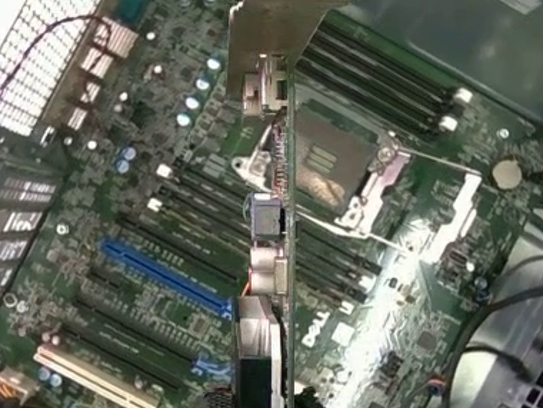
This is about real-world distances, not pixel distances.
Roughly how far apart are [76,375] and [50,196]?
11.6 centimetres

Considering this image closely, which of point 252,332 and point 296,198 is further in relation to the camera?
point 296,198

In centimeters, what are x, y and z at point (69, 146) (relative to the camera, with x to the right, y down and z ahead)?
(-13.2, -3.7, 36.3)

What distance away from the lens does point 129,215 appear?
1.199ft

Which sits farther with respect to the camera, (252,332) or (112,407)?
(112,407)

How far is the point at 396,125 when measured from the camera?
0.380m

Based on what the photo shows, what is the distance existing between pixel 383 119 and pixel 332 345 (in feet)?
0.503

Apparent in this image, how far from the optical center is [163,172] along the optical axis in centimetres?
34.8

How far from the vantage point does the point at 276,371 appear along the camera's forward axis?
0.135 m

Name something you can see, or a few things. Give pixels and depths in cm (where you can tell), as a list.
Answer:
- motherboard (137, 175): 36.7 cm
- gpu (267, 245)

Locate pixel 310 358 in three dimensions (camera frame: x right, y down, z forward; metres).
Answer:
(0.026, 0.103, 0.373)

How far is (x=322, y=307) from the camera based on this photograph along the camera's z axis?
0.374m

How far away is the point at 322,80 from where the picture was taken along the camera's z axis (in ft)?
1.237

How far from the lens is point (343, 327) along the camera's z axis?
1.230 feet

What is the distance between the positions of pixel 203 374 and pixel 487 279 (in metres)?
0.201

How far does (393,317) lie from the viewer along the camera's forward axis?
378 millimetres

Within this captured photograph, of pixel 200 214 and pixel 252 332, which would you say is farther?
pixel 200 214
